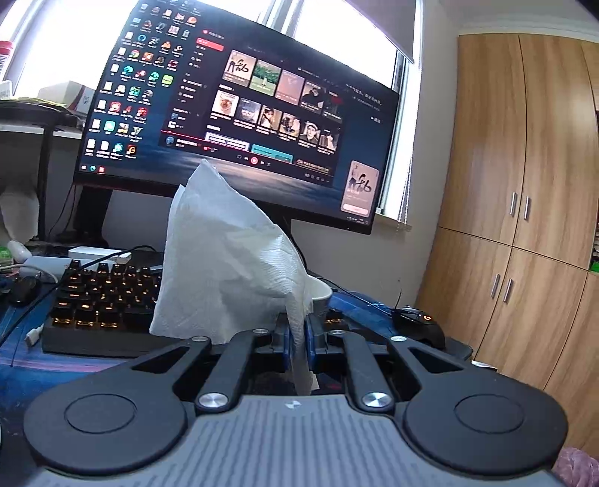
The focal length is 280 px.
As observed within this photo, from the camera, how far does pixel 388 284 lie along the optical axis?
1.15 metres

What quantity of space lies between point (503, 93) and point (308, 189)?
52.26 inches

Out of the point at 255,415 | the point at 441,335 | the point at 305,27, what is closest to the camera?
the point at 255,415

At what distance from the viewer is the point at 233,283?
132mm

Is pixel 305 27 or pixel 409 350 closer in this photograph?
pixel 409 350

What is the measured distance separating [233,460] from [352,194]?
0.57 m

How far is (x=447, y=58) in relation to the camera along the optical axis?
3.599 ft

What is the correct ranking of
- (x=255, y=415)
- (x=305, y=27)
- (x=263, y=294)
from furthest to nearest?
(x=305, y=27), (x=263, y=294), (x=255, y=415)

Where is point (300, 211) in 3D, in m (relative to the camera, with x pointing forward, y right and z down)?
(0.529, 0.009, -0.075)

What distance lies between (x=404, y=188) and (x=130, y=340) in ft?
3.54

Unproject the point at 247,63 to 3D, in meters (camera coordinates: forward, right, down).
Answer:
(0.398, -0.084, -0.324)

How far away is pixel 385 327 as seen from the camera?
0.42m

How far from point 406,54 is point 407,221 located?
0.75m

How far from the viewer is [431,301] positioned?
1.28 meters

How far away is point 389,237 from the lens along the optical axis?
1.08 meters

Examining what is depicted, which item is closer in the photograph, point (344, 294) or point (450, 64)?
point (344, 294)

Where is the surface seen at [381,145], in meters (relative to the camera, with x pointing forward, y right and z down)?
(0.566, 0.189, -0.234)

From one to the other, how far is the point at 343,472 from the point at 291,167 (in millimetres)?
498

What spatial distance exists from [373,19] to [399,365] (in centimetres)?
115.9

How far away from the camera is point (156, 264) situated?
0.45 m

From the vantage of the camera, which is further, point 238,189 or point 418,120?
point 418,120

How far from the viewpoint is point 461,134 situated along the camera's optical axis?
118.4 centimetres

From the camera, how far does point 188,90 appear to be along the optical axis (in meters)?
0.36
